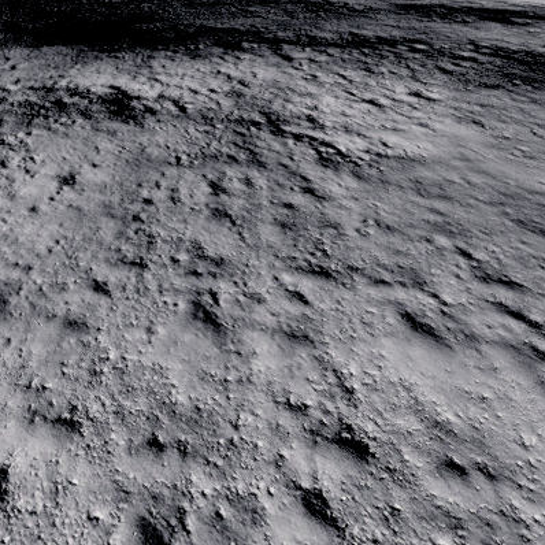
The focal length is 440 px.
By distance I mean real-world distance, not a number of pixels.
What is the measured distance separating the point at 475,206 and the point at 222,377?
9520 millimetres

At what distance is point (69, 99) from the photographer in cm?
2269

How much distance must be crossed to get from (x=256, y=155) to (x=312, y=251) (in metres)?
6.45

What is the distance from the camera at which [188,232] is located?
439 inches

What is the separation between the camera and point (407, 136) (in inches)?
701

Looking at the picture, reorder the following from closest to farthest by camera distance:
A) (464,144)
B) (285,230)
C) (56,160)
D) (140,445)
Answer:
(140,445)
(285,230)
(56,160)
(464,144)

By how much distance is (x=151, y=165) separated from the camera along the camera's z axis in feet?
48.5

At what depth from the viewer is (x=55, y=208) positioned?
39.1 ft

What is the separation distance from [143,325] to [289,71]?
23.0 metres

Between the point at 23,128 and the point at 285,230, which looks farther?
the point at 23,128

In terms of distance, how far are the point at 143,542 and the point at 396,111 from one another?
20.0 metres

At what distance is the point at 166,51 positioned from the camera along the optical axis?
109ft

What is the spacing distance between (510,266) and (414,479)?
6364 mm

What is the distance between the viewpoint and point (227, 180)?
13.9m

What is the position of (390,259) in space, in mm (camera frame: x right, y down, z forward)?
(2752, -371, 10599)

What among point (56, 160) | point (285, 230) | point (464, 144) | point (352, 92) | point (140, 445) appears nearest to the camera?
point (140, 445)

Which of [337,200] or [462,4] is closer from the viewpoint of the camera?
[337,200]

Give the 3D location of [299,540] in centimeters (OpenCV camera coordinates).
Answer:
(28, 312, 557)

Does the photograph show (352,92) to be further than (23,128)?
Yes

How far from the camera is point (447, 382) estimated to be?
770 centimetres

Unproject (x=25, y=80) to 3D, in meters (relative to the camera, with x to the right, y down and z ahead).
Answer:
(-17.17, -13.38, 27.97)

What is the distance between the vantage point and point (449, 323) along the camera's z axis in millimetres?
8901

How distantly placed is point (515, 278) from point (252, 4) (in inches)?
1856
